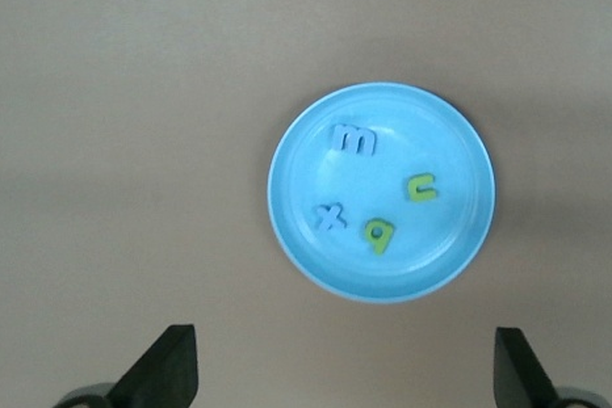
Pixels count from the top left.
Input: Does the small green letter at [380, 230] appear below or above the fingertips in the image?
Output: Above
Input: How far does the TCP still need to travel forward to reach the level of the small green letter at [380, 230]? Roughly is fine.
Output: Approximately 31 centimetres
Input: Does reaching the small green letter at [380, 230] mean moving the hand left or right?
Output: Right
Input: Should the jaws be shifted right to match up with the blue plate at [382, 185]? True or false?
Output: True
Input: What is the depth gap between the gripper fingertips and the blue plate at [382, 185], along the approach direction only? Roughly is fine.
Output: Approximately 31 centimetres
